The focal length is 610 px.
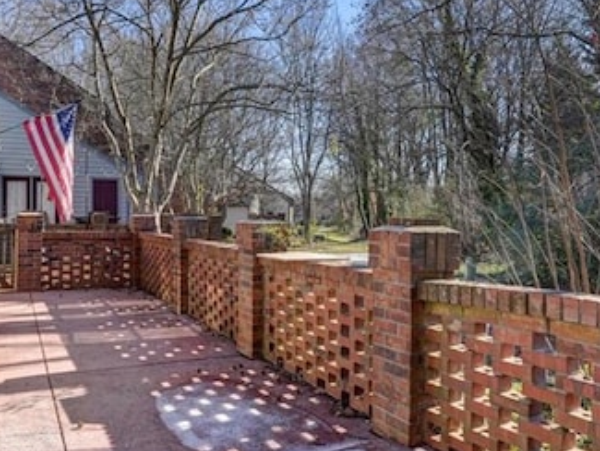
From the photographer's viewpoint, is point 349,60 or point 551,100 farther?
point 349,60

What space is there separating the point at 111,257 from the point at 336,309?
6202 mm

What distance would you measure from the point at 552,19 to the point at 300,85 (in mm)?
5591

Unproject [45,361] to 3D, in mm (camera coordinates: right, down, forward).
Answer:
(-2067, 1098, 4904)

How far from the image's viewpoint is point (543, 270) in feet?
24.9

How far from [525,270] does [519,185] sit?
112 cm

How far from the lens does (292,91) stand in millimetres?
11727

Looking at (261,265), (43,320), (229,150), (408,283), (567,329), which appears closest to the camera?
(567,329)

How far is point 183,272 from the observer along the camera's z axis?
7009 mm

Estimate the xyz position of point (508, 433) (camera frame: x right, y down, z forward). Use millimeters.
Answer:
(929, 926, 2759)

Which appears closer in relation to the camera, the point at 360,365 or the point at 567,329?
the point at 567,329

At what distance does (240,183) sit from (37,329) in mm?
19200

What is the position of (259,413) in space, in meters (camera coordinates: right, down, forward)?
(-0.25, 1.15, 3.75)

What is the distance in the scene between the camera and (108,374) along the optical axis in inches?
179

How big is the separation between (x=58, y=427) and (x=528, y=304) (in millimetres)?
2637

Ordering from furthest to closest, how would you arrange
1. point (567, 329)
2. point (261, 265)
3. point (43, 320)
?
point (43, 320), point (261, 265), point (567, 329)

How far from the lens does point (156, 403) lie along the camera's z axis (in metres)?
3.90

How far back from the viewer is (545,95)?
6.26m

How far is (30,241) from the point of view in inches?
351

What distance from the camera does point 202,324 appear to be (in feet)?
21.0

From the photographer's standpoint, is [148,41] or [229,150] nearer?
[148,41]

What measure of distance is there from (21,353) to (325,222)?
1067 inches

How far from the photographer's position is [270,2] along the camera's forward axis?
11.5 m
